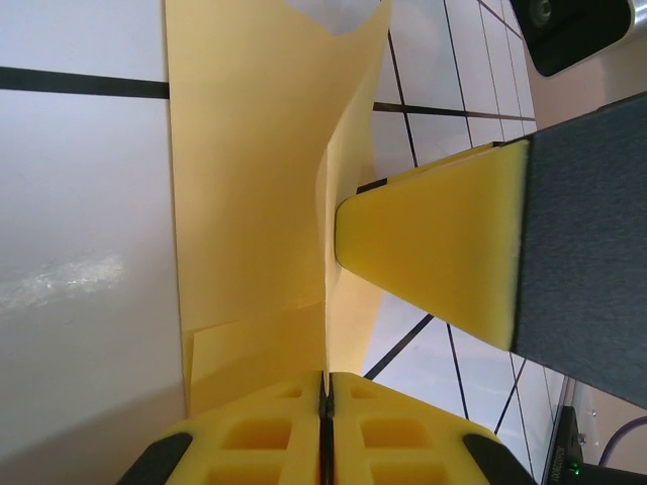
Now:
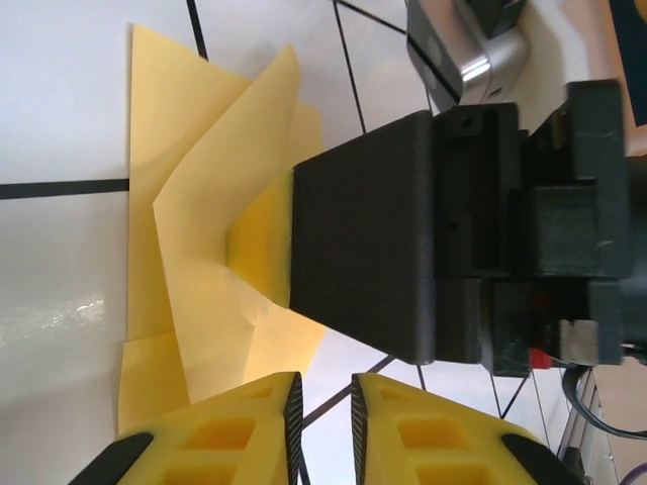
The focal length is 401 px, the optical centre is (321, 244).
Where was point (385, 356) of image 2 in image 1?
[420, 319]
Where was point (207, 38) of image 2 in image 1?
out of view
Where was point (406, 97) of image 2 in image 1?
[432, 30]
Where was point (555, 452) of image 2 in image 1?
[555, 412]
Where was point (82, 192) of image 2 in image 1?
[72, 91]
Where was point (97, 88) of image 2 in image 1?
out of view
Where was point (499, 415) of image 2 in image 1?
[514, 379]
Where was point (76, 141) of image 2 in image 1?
[58, 16]
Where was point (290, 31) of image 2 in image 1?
out of view
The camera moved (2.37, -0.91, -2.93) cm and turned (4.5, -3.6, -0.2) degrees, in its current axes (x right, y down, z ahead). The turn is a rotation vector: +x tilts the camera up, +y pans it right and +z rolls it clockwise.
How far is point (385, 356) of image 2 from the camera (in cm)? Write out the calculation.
Same point in image 1: (420, 319)
Lens distortion: small
Without the rotation = (420, 319) rotated by (-4.5, 3.6, 0.2) degrees = (449, 354)
Parallax in x = 449 - 385 = 64 px
Pixels from centre = 449 - 321 = 128 px
Depth = (focal length × move right - pixels from centre × move ahead) / parallax = (401 × 2.37 - 128 × (-2.93)) / 64 = (950.37 - (-375.04)) / 64 = 1325.41 / 64 = 20.7 cm
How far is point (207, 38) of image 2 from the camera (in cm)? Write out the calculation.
Same point in image 1: out of view, so can't triangulate
Estimated depth ≈ 15.3 cm
